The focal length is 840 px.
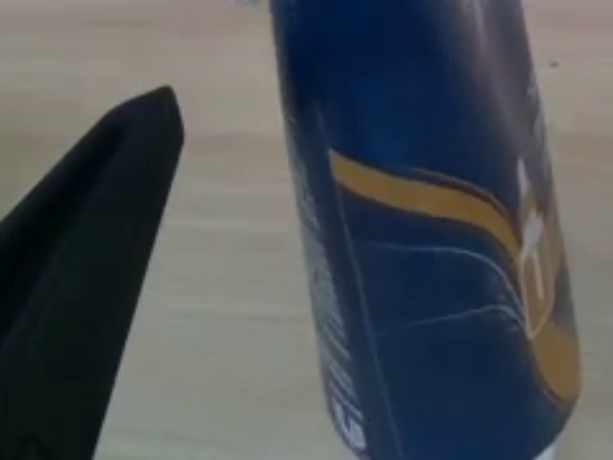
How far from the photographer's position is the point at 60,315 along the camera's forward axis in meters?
0.089

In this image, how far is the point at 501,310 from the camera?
13.2 cm

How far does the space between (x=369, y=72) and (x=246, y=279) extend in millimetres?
156

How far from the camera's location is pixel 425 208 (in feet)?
0.390

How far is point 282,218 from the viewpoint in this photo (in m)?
0.275

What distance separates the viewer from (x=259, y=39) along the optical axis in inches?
14.36

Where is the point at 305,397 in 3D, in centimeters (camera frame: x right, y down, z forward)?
(0.1, 4.2, 21.9)

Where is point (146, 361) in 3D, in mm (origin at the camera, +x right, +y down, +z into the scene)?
(-42, 35, 243)

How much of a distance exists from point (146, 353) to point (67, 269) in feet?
0.517

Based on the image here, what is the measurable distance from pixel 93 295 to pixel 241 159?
0.209 m

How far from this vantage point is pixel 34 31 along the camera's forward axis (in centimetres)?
41.3

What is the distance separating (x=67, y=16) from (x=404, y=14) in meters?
0.349

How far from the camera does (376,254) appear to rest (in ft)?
0.407

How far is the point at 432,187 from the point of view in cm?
11.7

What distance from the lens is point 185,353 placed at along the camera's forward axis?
0.791 ft

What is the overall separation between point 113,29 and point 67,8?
43mm

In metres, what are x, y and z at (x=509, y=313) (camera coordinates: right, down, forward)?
(0.033, 0.014, 0.133)
